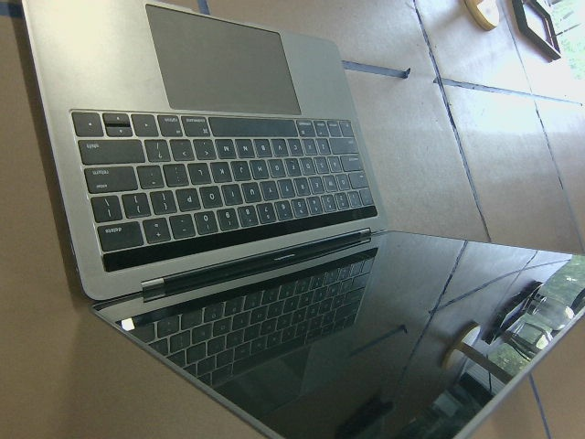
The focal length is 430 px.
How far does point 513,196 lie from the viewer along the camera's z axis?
27.91 inches

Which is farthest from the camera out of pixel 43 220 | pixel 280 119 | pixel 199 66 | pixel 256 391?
pixel 280 119

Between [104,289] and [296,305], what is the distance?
0.426ft

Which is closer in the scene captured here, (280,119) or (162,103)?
(162,103)

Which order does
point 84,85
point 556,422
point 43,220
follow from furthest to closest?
point 556,422 > point 84,85 > point 43,220

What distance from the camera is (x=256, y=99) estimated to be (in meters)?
0.37

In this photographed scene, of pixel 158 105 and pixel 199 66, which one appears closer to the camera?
pixel 158 105

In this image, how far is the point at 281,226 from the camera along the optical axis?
356 millimetres

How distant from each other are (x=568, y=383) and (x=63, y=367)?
708 mm

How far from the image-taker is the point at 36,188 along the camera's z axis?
251mm

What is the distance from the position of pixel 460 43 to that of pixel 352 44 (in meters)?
0.32

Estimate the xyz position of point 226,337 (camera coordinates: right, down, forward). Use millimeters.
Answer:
(-26, 44, 164)

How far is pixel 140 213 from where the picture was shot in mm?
281

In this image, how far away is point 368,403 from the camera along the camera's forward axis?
0.420 feet

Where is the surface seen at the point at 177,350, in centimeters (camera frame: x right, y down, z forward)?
(-4.1, 4.6, 15.3)

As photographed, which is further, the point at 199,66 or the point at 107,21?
the point at 199,66

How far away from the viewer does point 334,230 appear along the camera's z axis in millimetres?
396

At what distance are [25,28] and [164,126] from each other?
0.10m

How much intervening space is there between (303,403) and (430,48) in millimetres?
635

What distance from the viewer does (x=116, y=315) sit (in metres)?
0.24

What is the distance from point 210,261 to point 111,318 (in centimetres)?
8.4

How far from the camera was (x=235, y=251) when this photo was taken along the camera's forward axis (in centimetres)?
32.1

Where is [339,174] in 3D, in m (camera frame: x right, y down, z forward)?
(0.046, -0.047, 0.420)
